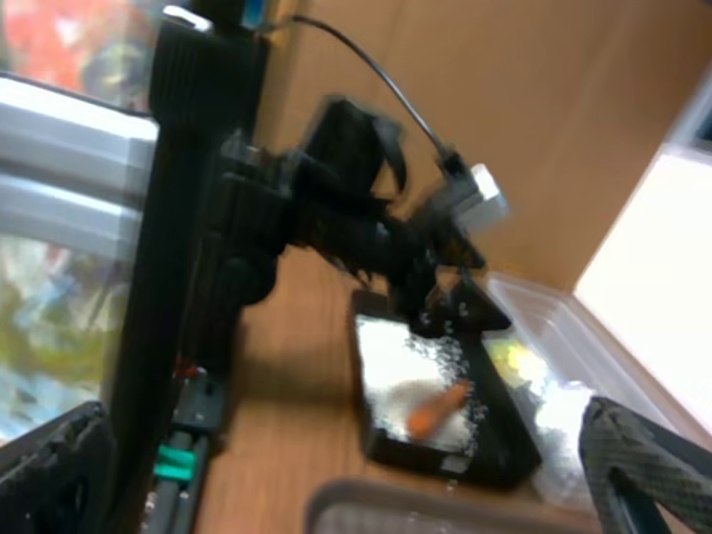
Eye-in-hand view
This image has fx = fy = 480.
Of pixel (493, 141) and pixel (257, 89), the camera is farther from pixel (493, 141).
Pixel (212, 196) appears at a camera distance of 15cm.
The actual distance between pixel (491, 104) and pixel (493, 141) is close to 7cm.
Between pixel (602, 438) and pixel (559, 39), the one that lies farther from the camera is pixel (559, 39).
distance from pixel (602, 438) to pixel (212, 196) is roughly 12cm
